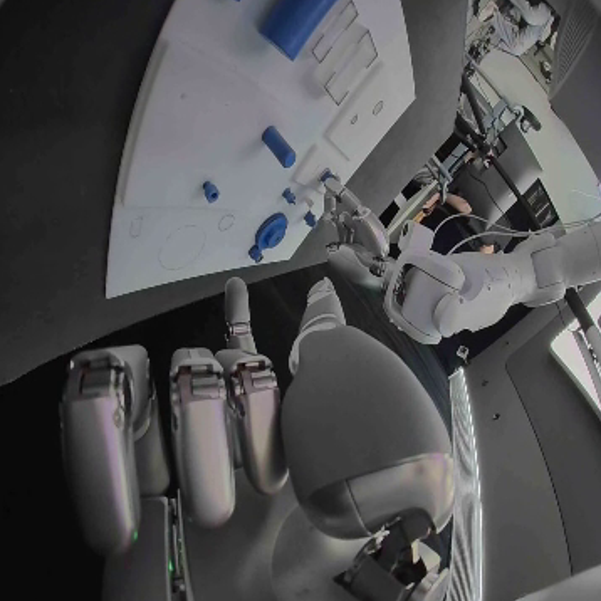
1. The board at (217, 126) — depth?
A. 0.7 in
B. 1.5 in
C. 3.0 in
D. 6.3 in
D.
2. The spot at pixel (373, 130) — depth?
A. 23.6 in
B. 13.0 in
B.
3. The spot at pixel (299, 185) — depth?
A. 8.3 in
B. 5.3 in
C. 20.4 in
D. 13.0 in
D.
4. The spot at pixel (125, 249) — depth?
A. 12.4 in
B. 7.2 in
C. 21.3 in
B.
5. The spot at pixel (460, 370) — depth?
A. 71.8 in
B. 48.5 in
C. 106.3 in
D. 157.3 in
C.
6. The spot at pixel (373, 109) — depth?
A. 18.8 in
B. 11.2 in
B.
